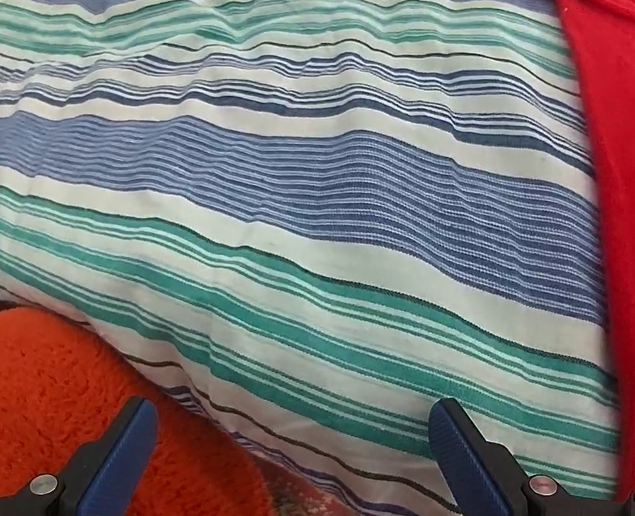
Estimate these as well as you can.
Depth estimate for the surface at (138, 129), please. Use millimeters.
198 millimeters.
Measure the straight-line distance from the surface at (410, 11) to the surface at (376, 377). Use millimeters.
223 millimeters.
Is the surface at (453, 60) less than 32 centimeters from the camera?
Yes.
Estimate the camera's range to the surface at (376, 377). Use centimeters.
12.2 centimeters.
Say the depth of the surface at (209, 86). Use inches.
8.0 inches.
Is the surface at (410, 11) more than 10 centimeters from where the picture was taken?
Yes.
